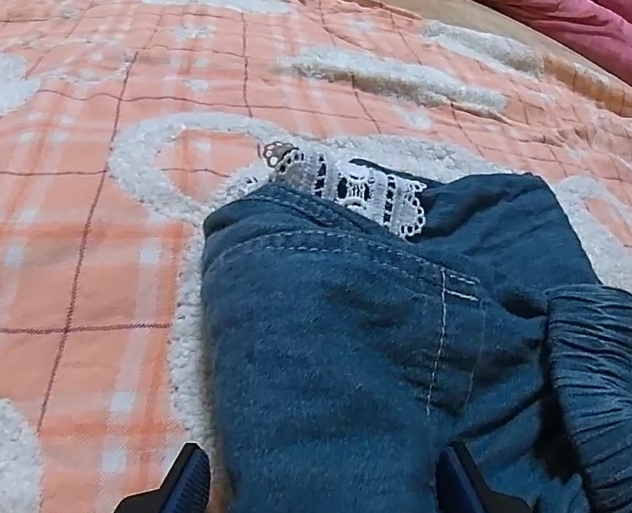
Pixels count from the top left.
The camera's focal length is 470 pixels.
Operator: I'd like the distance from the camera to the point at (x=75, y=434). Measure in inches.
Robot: around 4.9 inches
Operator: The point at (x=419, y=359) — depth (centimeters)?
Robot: around 11.2 centimeters
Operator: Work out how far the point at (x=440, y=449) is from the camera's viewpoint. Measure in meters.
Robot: around 0.100 meters
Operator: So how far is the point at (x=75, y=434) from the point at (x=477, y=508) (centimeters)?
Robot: around 11.6 centimeters
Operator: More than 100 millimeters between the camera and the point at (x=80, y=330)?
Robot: yes
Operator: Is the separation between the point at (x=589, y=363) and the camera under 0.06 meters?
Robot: no
